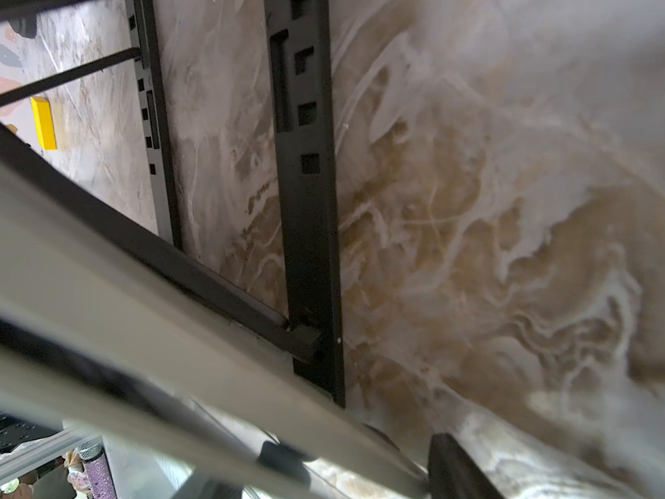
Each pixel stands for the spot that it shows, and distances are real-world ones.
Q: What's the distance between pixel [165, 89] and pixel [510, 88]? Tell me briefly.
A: ~20.7 centimeters
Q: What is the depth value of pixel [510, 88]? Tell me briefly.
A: Approximately 8.5 centimeters.
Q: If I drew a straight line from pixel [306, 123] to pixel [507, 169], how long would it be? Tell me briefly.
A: They're about 7.6 centimeters apart.
